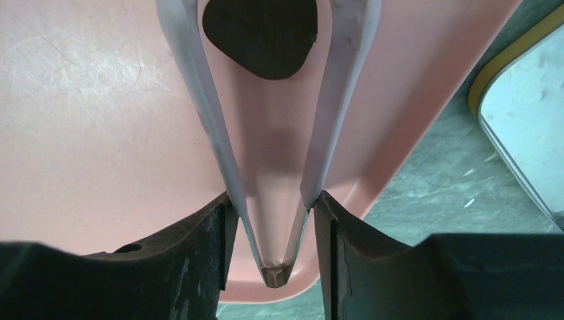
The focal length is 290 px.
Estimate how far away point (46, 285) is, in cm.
3.6
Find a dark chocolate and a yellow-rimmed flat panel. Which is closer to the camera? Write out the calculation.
Dark chocolate: pixel (261, 37), depth ≈ 9.7 cm
Yellow-rimmed flat panel: pixel (525, 127), depth ≈ 15.2 cm
Compare the depths: 9.7 < 15.2
Closer: dark chocolate
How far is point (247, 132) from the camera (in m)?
0.129
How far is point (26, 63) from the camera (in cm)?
9.9
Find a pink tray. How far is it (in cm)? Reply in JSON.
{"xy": [100, 133], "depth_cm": 11.9}
